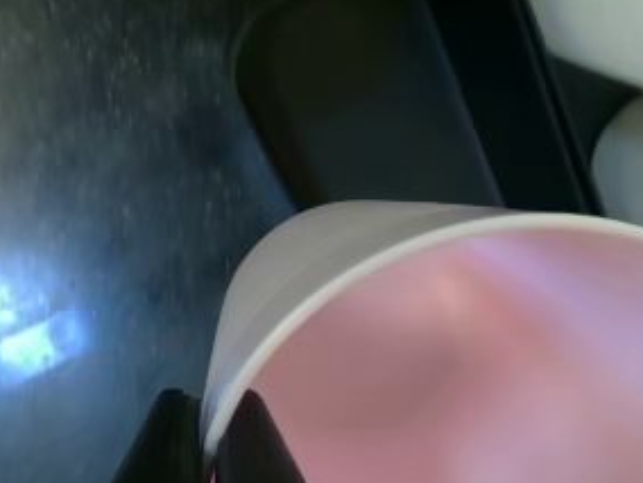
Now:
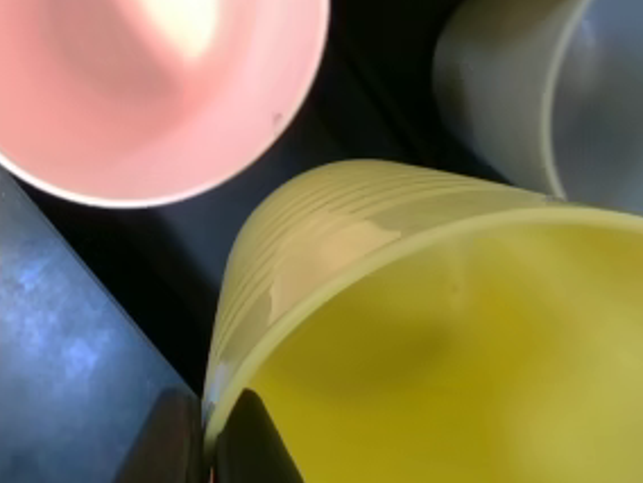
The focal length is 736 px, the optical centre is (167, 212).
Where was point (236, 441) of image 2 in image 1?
on the gripper
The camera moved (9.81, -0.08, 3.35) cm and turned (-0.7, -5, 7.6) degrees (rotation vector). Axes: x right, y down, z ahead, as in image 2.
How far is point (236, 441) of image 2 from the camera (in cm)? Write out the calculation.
Match in image 1: it moves with the camera, so can't triangulate
Depth by eye ≈ 8.4 cm
